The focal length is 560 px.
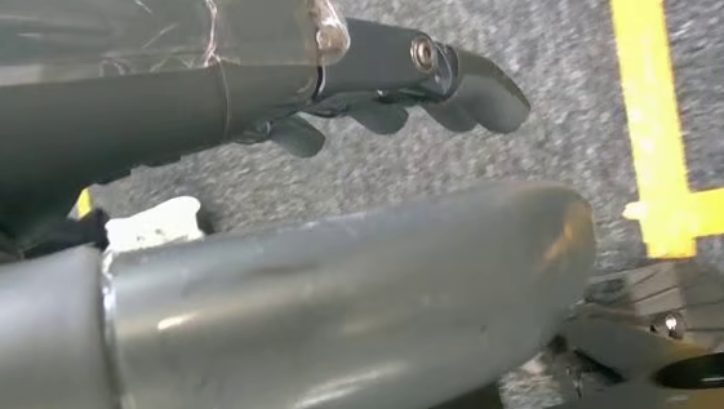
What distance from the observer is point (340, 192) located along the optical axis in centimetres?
78.9

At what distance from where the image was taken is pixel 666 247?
0.56 meters

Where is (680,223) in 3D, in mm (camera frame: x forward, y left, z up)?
(551, -327, -20)

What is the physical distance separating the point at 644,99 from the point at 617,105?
0.03 meters

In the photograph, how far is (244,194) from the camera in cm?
89.5

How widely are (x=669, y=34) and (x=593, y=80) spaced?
0.08m

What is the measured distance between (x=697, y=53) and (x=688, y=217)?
162 mm

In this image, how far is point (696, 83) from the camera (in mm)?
540

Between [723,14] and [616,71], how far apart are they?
4.17 inches

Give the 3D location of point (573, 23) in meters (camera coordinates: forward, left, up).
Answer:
(0.604, -0.229, 0.194)

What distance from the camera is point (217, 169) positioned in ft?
3.05

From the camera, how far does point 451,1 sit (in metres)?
0.68

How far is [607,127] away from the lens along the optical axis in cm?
58.9

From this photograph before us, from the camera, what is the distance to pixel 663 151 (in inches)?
21.98

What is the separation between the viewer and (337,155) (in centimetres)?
78.9

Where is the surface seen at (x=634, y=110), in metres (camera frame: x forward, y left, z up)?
(0.573, -0.284, 0.098)
